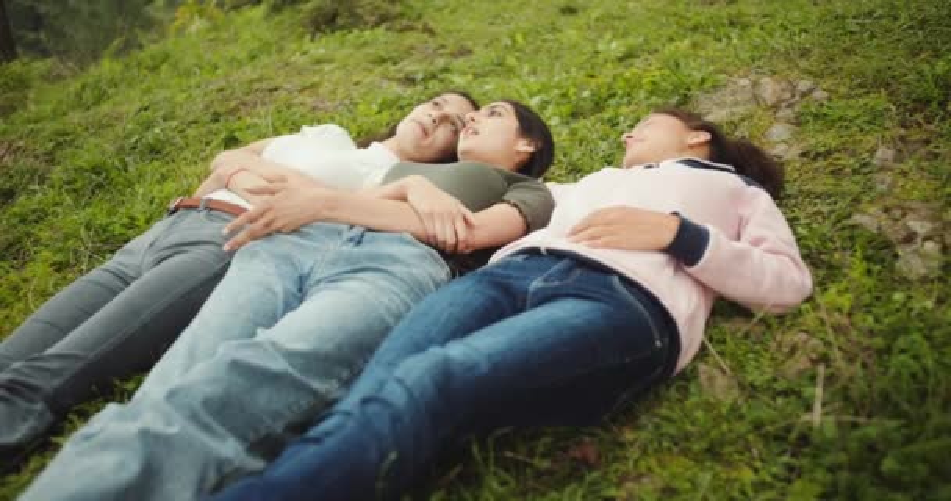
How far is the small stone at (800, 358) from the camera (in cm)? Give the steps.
Opposite edges: (780, 349), (825, 349)
Physical size ≈ 18.0 cm
Size in the image = 825 - 780 = 45 px
Focal length ≈ 560 px
Depth = focal length * physical size / size in the image = 560 * 18.0 / 45 = 224.0 cm
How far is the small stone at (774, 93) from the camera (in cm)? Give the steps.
Opposite edges: (754, 89), (793, 89)
Physical size ≈ 28.0 cm
Size in the image = 793 - 754 = 39 px
Depth = focal length * physical size / size in the image = 560 * 28.0 / 39 = 402.1 cm
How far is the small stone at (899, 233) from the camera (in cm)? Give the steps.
Opposite edges: (884, 235), (916, 233)
Physical size ≈ 14.9 cm
Size in the image = sqrt((916 - 884)^2 + (235 - 233)^2) = 32 px
Depth = focal length * physical size / size in the image = 560 * 14.9 / 32 = 260.8 cm
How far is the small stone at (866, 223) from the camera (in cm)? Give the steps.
Opposite edges: (850, 218), (880, 230)
Physical size ≈ 15.4 cm
Size in the image = sqrt((880 - 850)^2 + (230 - 218)^2) = 32 px
Depth = focal length * physical size / size in the image = 560 * 15.4 / 32 = 269.5 cm
